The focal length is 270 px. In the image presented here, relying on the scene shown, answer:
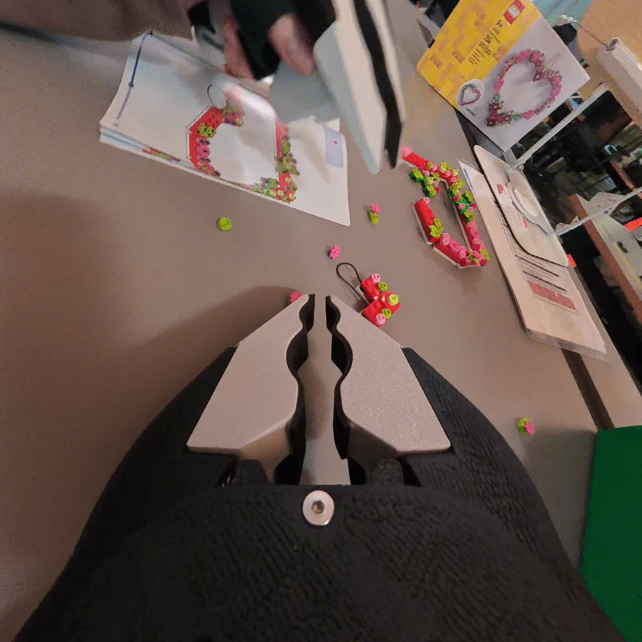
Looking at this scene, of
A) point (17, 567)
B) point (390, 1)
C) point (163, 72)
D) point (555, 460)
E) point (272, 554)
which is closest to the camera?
point (272, 554)

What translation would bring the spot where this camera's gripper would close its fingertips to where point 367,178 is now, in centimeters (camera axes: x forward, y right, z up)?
(11.8, 4.8, 13.1)

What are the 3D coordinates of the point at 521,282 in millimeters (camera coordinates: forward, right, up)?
(342, 255, 49)

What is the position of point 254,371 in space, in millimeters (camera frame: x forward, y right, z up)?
(86, -21, -16)

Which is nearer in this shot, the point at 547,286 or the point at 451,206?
the point at 451,206

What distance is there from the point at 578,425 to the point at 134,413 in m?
0.390

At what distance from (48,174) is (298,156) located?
6.57 inches

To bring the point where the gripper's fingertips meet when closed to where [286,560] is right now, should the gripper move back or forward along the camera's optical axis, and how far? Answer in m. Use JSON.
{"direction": "back", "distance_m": 0.109}

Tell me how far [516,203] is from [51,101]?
548mm

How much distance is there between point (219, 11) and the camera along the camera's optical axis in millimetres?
162

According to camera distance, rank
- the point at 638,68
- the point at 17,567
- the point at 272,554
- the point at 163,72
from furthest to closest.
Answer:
the point at 638,68 → the point at 163,72 → the point at 17,567 → the point at 272,554

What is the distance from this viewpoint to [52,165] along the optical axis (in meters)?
0.137

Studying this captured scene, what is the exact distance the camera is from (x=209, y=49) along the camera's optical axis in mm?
206

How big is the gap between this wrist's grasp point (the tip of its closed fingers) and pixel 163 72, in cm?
20.5

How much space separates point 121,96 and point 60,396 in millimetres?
184

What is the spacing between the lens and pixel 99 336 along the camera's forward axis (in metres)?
0.119

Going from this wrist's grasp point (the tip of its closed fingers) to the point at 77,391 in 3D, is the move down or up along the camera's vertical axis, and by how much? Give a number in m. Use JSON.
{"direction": "down", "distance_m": 0.042}

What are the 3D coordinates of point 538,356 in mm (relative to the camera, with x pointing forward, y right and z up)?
(295, 238, -39)

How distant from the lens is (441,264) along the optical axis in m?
0.276

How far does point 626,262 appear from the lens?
1267 millimetres

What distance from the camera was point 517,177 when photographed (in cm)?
49.4

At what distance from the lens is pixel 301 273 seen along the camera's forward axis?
0.611 feet

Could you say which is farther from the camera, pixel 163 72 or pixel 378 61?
pixel 163 72

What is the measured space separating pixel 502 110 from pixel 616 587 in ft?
2.178

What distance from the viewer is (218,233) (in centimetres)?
16.7

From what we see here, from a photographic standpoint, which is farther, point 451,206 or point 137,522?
point 451,206

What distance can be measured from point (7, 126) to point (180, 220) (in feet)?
0.279
